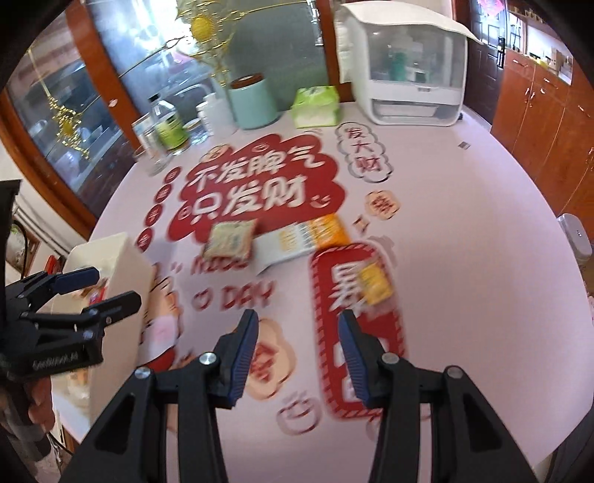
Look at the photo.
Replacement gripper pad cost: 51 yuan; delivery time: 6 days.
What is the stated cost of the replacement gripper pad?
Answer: The stated cost of the replacement gripper pad is 51 yuan.
ok so the orange packet at <304, 237> and the yellow packet at <375, 282>, which one is further away from the camera in this shot
Answer: The orange packet
What's the straight distance from the orange packet at <304, 237> over to the spot at pixel <468, 220>? Spell it out.
Answer: Twenty-five centimetres
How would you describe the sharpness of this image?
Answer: The image is somewhat soft and slightly blurred, particularly around the small packets.
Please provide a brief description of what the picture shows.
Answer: Black robotic grippers are positioned around a pale table decorated with red Chinese lettering, on which several small packets, bottles and a white container have been placed.
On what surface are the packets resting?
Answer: A pale table with red printed designs
